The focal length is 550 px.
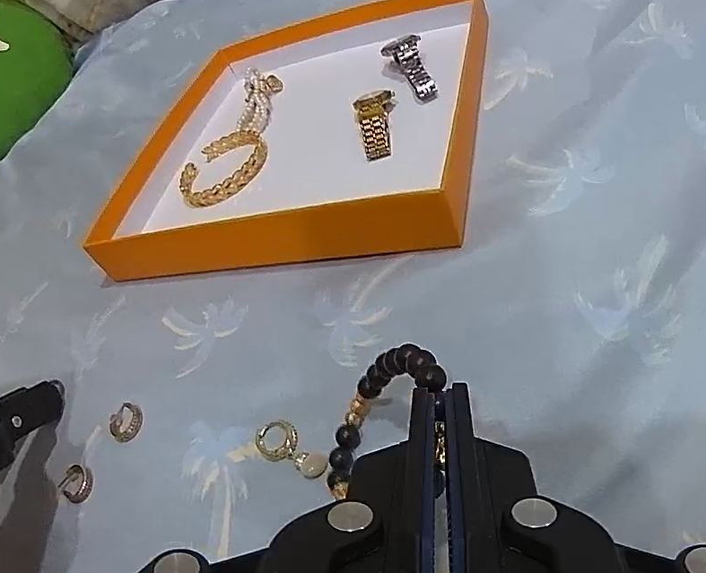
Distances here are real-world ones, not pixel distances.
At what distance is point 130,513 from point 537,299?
0.592ft

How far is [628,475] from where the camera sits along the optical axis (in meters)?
0.137

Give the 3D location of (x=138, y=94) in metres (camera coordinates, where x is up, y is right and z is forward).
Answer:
(0.182, -0.214, 0.492)

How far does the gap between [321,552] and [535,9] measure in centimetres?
34.9

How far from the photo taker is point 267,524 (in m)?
0.176

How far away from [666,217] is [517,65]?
0.146 m

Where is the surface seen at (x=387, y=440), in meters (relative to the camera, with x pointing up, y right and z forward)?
(-0.051, 0.010, 0.178)

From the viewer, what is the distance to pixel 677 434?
0.452 feet

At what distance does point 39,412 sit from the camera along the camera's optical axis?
9.27 inches

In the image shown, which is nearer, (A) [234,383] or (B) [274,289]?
(A) [234,383]

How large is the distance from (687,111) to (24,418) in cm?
34.0

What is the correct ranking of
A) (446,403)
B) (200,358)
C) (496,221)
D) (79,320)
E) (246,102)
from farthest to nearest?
(246,102), (79,320), (200,358), (496,221), (446,403)

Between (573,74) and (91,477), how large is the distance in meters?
0.308

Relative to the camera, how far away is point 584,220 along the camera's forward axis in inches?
7.86

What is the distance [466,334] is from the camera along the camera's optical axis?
0.629ft

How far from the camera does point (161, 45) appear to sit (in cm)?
53.3

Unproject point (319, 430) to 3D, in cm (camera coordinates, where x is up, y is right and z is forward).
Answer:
(-5.1, -1.3, 19.2)

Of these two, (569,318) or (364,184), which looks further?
(364,184)

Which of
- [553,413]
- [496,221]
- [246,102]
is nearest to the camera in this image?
[553,413]

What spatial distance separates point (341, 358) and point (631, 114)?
0.169 m

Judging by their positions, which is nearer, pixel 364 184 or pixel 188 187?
pixel 364 184

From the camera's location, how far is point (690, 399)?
0.142m

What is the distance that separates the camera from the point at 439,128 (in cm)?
27.3
